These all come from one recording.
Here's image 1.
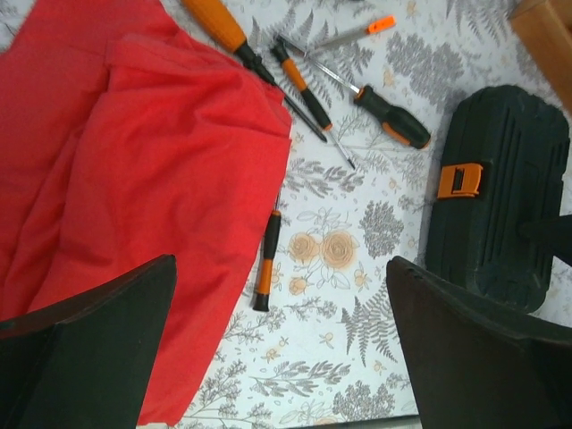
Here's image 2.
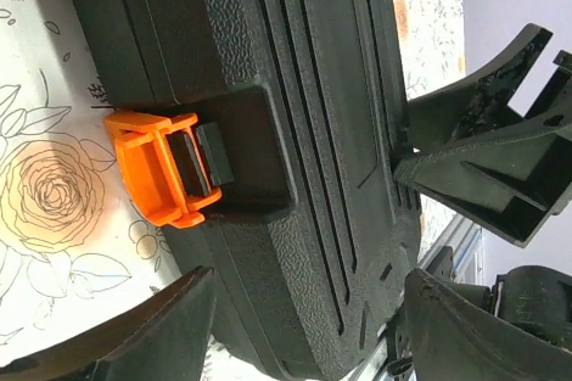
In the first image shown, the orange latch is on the right.
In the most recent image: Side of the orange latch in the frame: left.
